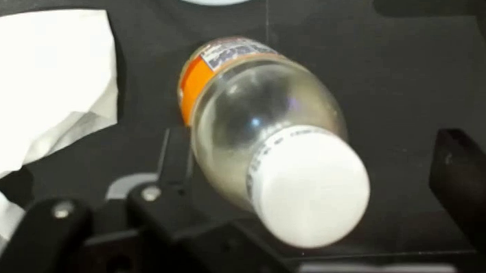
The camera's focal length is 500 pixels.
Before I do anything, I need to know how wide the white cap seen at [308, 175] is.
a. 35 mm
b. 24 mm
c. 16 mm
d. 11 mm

a

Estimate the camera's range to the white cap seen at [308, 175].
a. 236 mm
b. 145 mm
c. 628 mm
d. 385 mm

b

